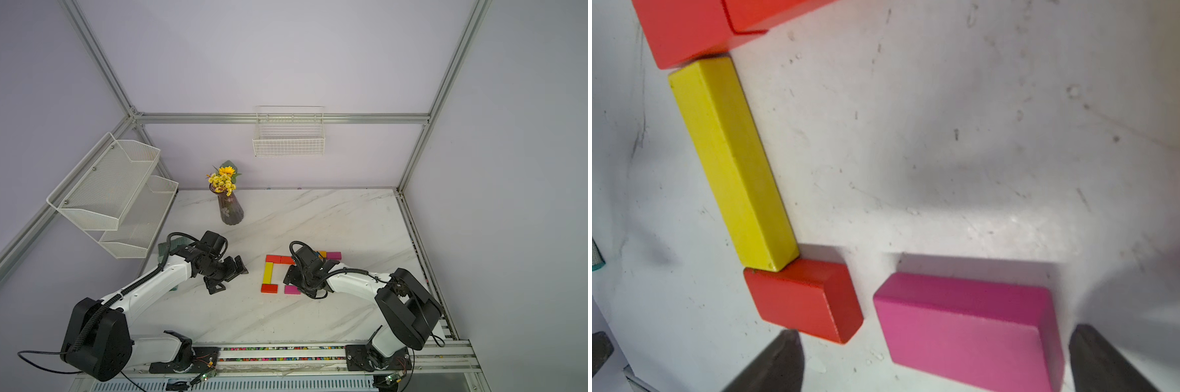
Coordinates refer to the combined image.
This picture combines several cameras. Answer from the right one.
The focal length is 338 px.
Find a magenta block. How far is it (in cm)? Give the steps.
Location: (968, 334)
Edge pixels: (881, 329), (1061, 349)
Size in the image = sqrt((1061 - 881)^2 + (349 - 329)^2) = 181 px
Actual size ≈ 6.2 cm
Distance = focal length * actual size / size in the image = 338 * 6.2 / 181 = 11.6 cm
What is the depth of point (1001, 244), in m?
0.107
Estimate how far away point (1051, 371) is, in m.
0.098
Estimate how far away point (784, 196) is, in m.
0.157
